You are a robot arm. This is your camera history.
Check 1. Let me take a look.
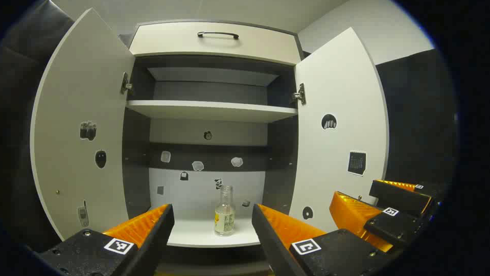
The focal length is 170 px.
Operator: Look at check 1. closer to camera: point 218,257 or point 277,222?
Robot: point 277,222
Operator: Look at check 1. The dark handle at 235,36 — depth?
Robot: approximately 14.5 in
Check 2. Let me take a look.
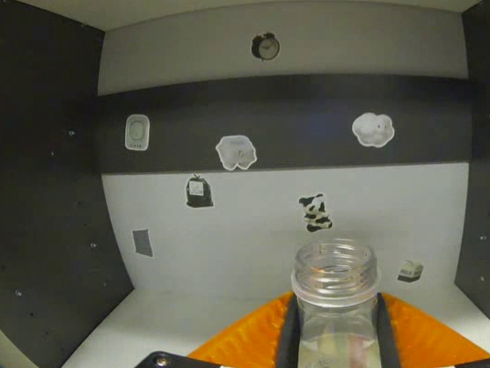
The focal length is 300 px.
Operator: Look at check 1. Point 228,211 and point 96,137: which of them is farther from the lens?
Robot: point 228,211
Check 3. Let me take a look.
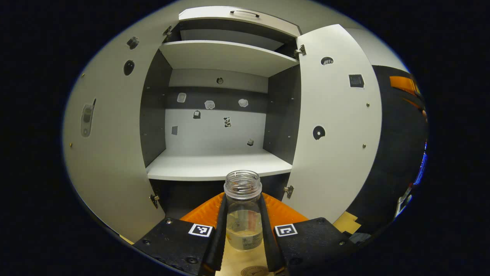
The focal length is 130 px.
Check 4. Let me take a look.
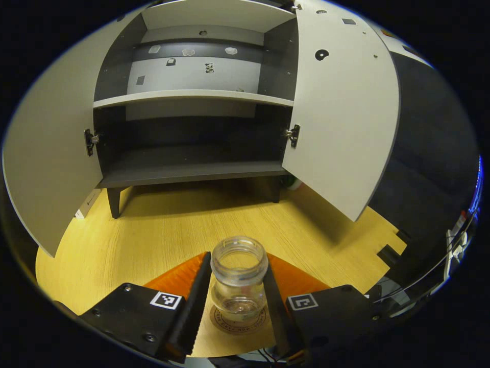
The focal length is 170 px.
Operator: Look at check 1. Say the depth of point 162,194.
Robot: approximately 22.2 in
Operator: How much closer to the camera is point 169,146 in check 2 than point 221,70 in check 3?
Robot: 5.8 in
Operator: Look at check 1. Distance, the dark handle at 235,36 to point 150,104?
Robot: approximately 12.2 in
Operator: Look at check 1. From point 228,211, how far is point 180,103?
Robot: approximately 13.9 in
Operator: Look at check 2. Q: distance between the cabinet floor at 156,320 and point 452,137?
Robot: approximately 17.8 in
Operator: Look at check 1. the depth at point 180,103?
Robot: approximately 14.4 in
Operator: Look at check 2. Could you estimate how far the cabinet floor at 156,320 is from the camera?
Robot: approximately 13.6 in
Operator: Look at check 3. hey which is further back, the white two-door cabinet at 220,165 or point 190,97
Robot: point 190,97
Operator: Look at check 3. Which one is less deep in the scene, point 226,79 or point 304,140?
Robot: point 304,140
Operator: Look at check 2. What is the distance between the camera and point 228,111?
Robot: approximately 12.5 in
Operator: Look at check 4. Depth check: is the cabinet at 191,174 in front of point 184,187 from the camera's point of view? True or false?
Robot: true
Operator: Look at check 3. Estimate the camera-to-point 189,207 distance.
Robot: approximately 13.9 in
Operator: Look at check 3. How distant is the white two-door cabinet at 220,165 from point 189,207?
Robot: approximately 8.9 in
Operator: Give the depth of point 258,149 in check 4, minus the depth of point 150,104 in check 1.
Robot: 6.3 in
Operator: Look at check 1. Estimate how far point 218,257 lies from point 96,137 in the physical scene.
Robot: approximately 24.4 in
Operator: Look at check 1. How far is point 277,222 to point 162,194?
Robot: approximately 23.9 in
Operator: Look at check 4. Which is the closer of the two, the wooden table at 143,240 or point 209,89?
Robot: the wooden table at 143,240
